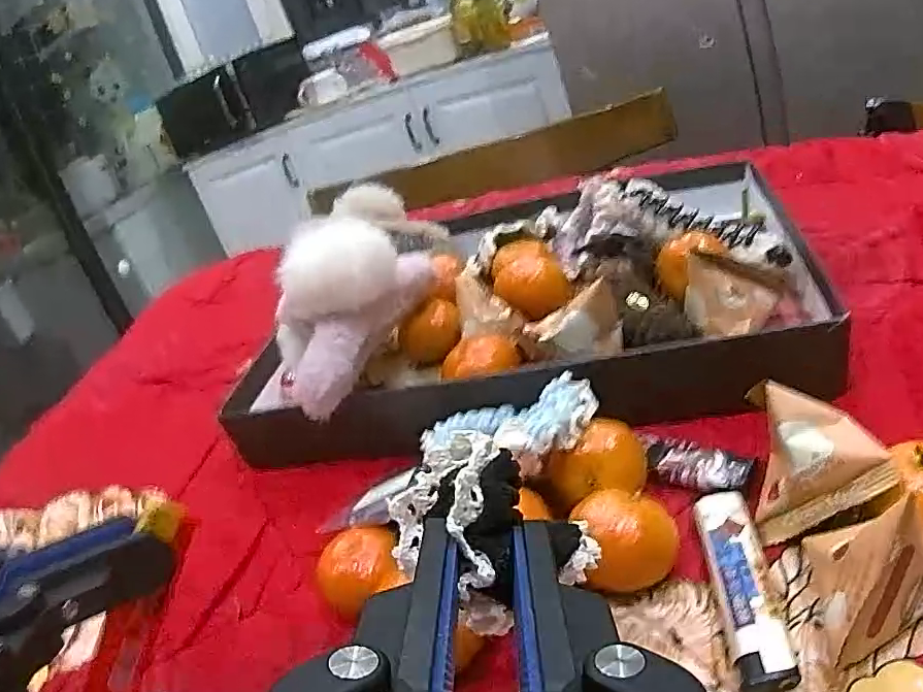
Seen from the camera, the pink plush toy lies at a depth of 278 millimetres.
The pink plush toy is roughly 62 millimetres across.
